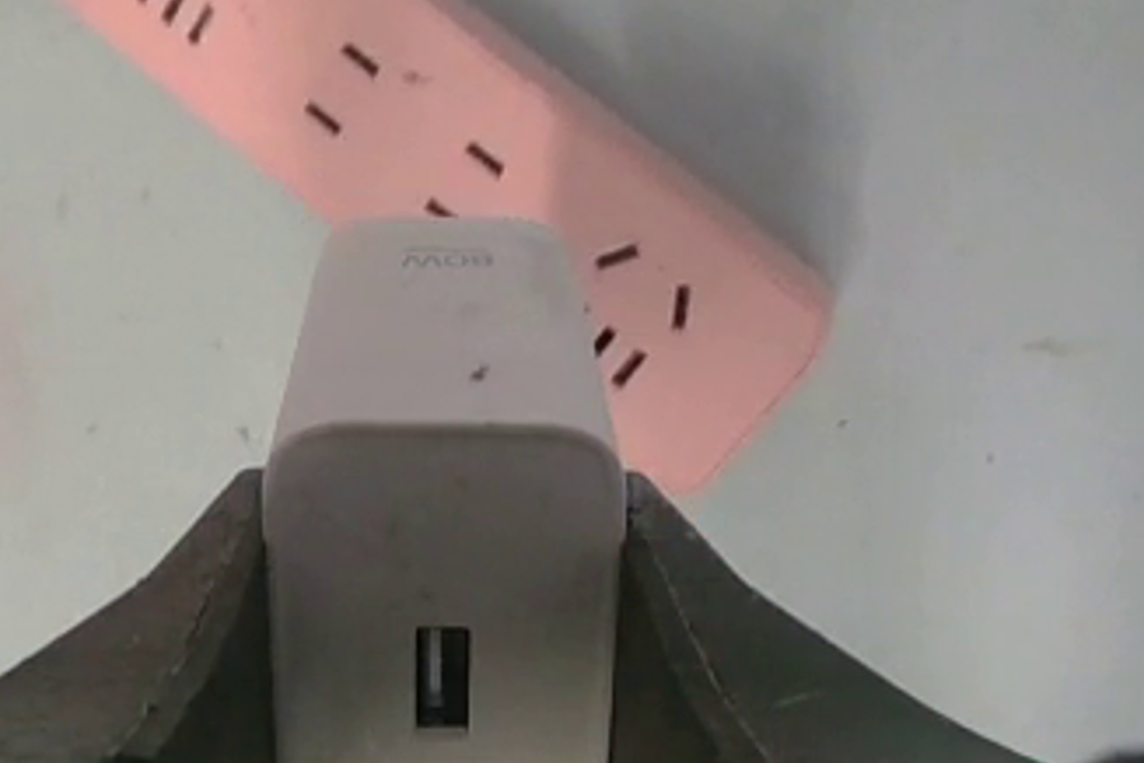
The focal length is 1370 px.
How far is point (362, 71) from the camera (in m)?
0.238
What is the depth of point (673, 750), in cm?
9.0
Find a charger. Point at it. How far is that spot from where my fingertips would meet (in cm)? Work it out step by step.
Where the fingertips would meet: at (449, 500), depth ~ 14.9 cm
Charger: at (439, 474), depth ~ 11.5 cm
Ahead = object depth - fingertip depth = 11.5 - 14.9 = -3.4 cm
Right of the fingertips ~ -0.1 cm
Down from the fingertips ~ -0.6 cm
Total distance = sqrt(ahead**2 + right**2 + down**2) = sqrt((-3.4)**2 + (-0.1)**2 + (-0.6)**2) = 3.5 cm
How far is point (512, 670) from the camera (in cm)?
12.0
